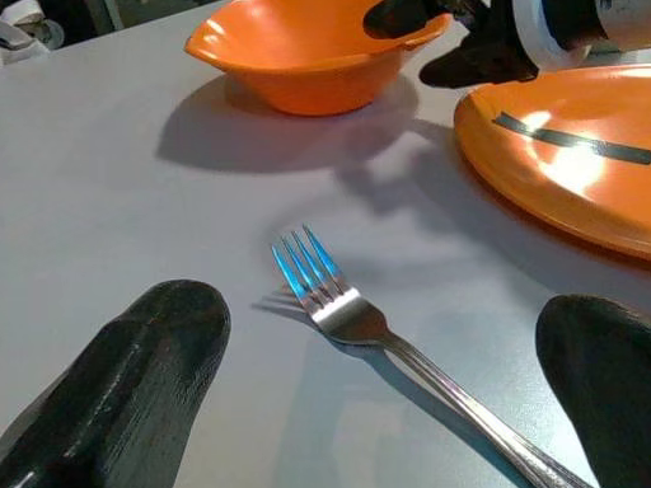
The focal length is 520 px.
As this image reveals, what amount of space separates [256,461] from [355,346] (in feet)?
0.202

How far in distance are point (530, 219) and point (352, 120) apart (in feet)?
0.519

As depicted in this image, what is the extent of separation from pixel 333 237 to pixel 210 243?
67mm

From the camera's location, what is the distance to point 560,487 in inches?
6.34

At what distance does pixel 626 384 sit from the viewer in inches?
2.88

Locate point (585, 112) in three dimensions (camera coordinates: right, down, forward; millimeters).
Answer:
(173, -87, 340)

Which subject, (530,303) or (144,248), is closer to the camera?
(530,303)

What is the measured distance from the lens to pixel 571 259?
24.0 centimetres

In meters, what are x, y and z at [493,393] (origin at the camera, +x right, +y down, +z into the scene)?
(0.064, 0.057, 0.191)

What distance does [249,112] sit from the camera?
405 millimetres

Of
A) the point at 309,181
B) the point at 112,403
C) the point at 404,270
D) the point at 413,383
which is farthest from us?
the point at 309,181

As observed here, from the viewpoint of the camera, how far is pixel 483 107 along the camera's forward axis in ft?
1.119

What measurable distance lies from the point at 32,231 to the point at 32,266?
0.035 m

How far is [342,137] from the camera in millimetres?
356

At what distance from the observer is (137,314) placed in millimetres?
80

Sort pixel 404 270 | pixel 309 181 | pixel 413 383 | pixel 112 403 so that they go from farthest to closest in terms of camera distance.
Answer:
pixel 309 181
pixel 404 270
pixel 413 383
pixel 112 403

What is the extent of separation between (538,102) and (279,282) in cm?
22.8

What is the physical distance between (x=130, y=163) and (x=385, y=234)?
0.197m

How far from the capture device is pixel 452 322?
0.220m

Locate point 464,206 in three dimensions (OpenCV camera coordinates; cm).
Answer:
(7.6, -2.0, 28.1)

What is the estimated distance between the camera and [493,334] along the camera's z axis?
21.2 centimetres

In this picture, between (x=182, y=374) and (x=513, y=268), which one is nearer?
(x=182, y=374)
